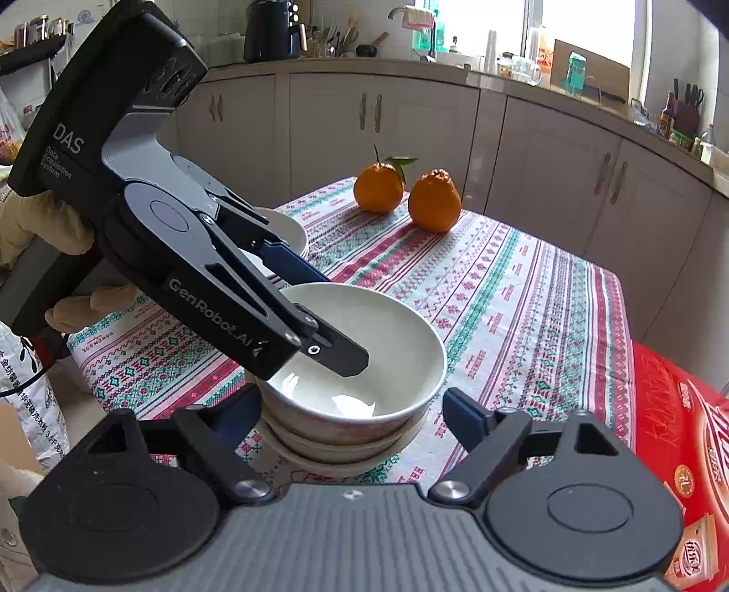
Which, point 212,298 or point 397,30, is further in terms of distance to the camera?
point 397,30

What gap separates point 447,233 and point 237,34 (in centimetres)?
157.8

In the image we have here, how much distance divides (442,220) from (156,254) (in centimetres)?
44.6

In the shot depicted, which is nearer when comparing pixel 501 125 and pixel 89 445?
pixel 89 445

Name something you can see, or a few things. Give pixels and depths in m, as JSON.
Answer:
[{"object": "stacked white bowl", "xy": [403, 357], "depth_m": 0.191}]

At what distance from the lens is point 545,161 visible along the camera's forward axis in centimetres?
86.4

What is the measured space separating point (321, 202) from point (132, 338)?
382mm

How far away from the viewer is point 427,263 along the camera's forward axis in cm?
43.0

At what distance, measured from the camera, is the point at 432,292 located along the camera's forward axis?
38.4 cm

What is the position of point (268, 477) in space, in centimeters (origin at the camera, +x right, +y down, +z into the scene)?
(-5.8, 11.3, 20.7)

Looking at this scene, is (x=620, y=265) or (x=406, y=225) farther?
(x=620, y=265)

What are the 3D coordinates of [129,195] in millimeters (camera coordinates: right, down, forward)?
(-74, -39, 89)

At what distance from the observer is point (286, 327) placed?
119mm

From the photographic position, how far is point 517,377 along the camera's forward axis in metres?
0.29

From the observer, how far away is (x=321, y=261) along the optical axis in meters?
0.42

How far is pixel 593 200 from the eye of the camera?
834mm

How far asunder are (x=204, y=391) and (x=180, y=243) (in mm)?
195

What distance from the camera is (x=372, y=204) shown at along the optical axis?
522 millimetres
